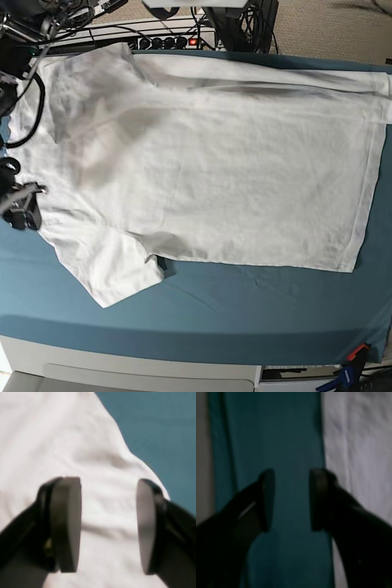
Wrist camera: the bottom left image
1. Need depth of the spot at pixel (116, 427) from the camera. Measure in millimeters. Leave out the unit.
216
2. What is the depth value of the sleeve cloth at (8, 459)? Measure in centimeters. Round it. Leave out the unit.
22
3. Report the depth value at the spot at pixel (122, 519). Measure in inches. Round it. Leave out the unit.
7
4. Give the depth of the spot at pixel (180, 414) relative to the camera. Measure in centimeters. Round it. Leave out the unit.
22
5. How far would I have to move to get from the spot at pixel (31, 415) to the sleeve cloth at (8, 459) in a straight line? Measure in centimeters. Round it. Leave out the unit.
6
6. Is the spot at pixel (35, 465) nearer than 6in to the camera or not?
Nope.
